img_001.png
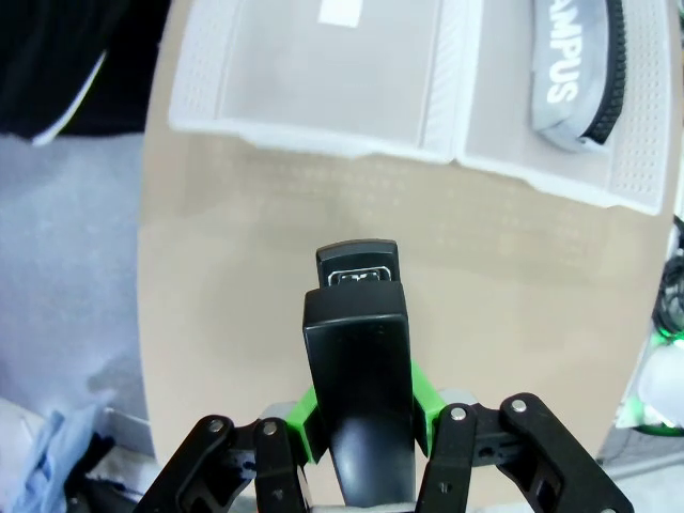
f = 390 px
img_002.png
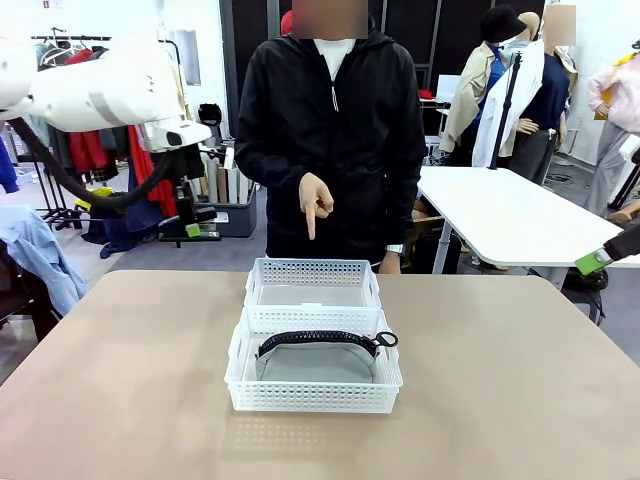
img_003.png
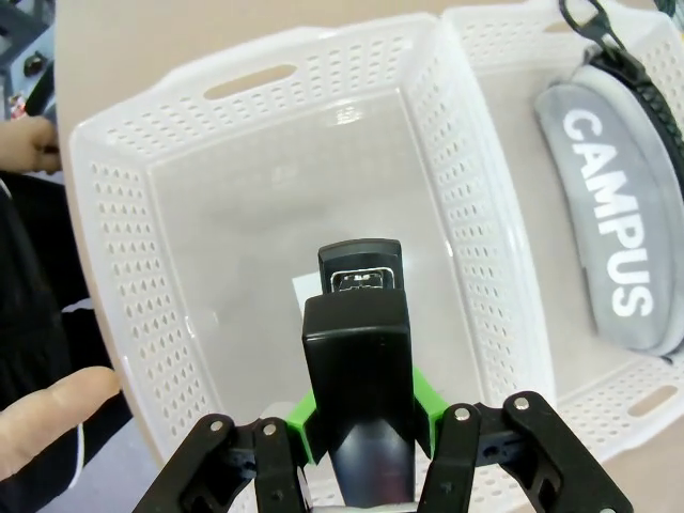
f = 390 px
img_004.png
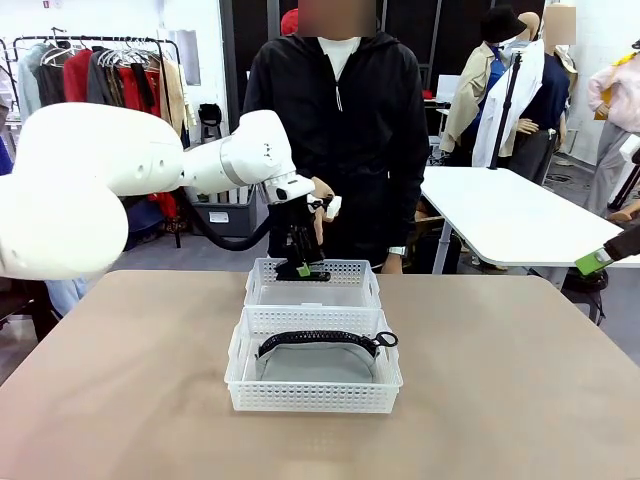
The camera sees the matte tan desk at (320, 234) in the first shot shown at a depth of 352 mm.
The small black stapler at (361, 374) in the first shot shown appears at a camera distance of 115 mm.
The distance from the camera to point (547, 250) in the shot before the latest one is 256 mm.
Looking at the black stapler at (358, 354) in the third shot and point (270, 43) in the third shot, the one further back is point (270, 43) in the third shot.
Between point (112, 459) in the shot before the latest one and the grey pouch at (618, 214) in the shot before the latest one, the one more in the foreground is the grey pouch at (618, 214) in the shot before the latest one.
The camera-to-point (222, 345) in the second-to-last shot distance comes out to 248 mm.
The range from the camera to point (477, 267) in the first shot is 360 mm.
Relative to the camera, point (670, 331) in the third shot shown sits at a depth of 186 mm.
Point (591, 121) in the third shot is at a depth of 204 mm.
